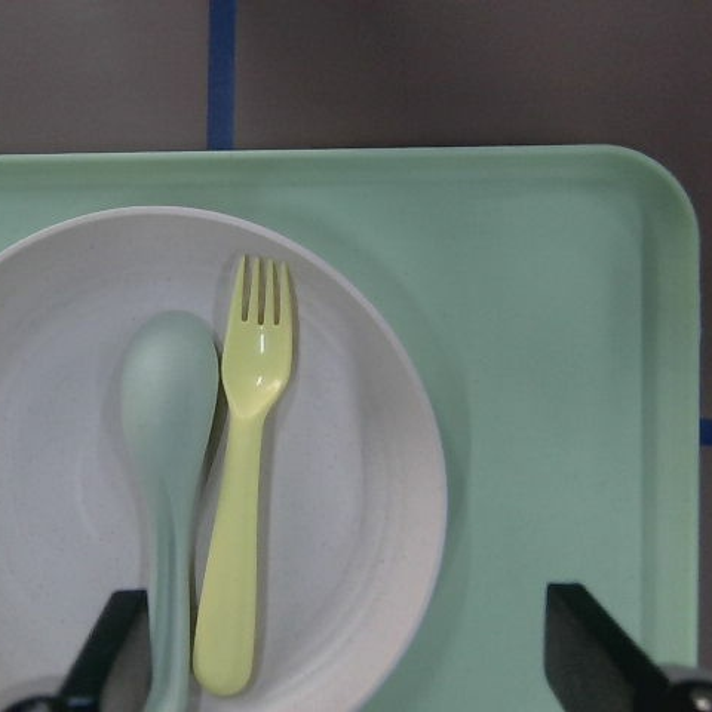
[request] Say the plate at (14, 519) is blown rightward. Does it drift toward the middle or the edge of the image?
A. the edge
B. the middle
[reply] B
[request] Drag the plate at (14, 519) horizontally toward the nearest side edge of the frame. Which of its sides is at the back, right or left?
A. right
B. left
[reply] A
